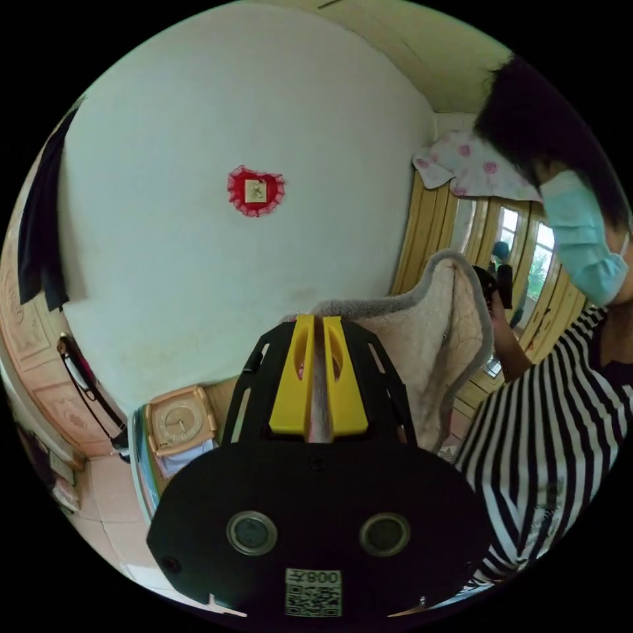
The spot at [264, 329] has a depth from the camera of 167.4cm.
